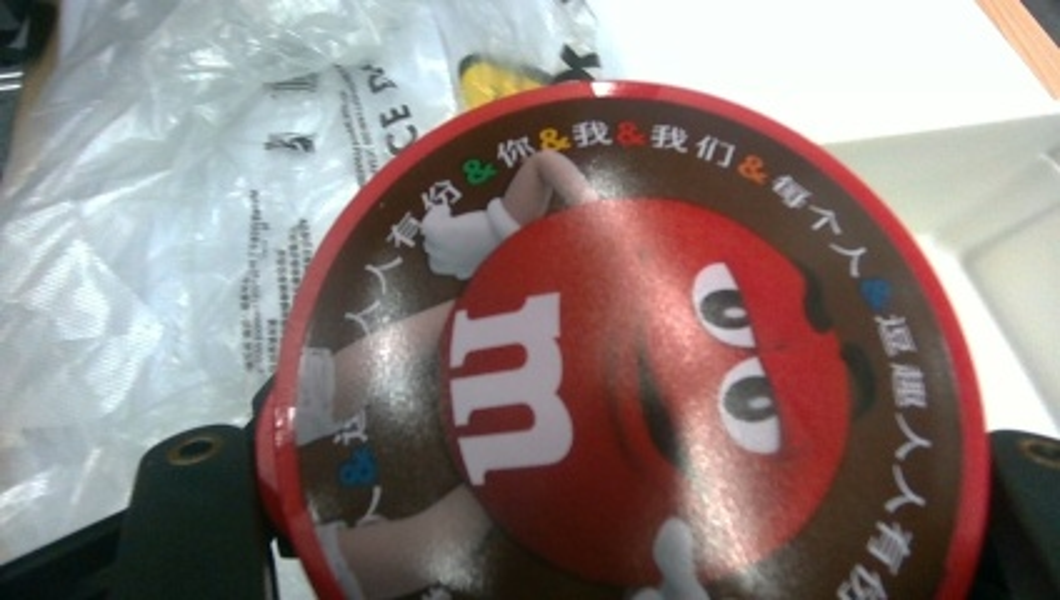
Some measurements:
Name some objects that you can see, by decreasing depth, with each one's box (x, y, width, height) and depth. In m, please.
white plastic tray: [830, 118, 230, 320], 0.224 m
clear plastic bag: [0, 0, 598, 562], 0.204 m

